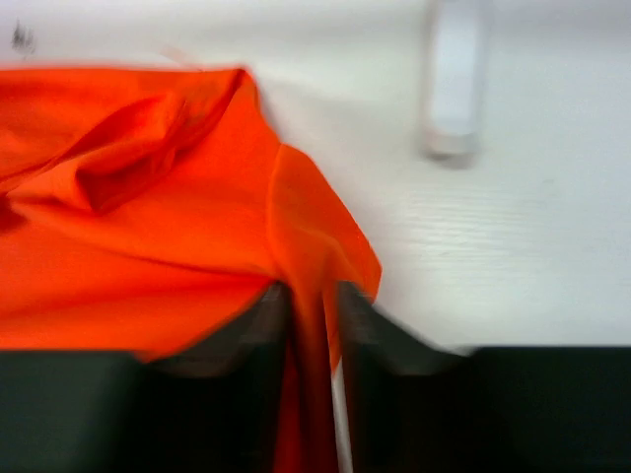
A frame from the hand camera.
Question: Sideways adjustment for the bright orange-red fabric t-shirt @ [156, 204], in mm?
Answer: left by 96 mm

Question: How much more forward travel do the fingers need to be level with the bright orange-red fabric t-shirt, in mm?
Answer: 87 mm

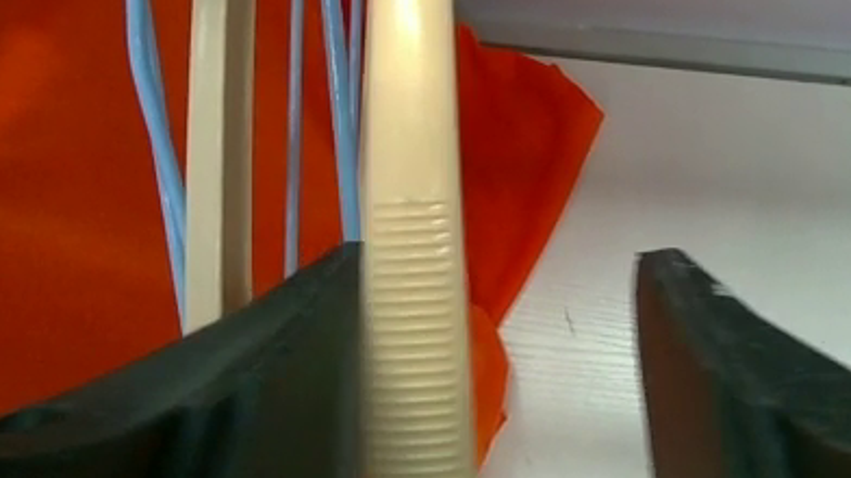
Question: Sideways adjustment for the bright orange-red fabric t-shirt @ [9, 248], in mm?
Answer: left by 110 mm

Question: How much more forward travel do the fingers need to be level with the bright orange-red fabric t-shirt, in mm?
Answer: 20 mm

